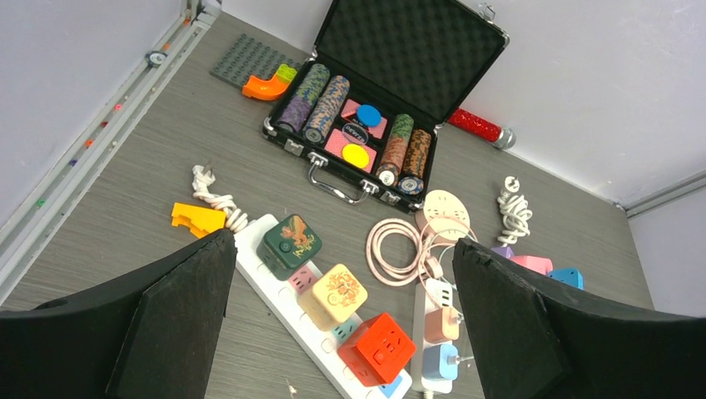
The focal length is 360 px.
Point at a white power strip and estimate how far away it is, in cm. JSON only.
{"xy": [320, 342], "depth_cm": 44.8}
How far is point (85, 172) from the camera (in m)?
0.47
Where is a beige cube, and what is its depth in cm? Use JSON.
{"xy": [336, 294], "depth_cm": 42.1}
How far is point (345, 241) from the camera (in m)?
0.57
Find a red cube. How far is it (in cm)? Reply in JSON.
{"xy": [375, 352], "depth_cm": 40.7}
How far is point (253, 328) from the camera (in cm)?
45.2
